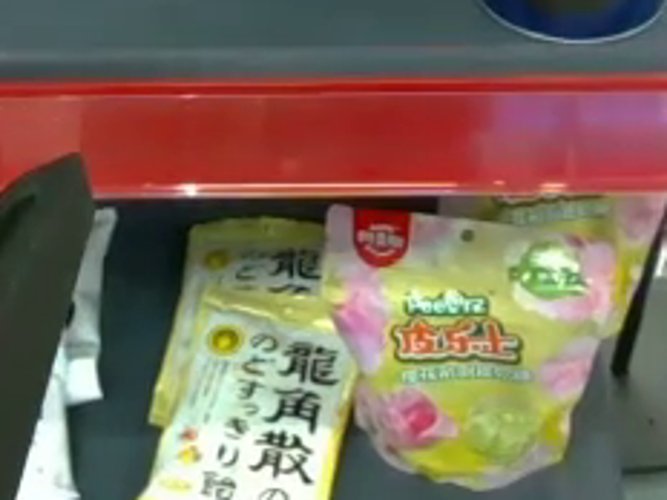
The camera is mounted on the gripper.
depth from camera for the point at x=245, y=392
Tell me briefly.

27.4 inches, roughly.

How much distance separates the camera from the point at x=309, y=234? Answer in a sentence.

That's 31.1 inches.

Which is at less depth: the point at x=628, y=44 or the point at x=449, y=498? Answer in a sentence.

That's the point at x=628, y=44.

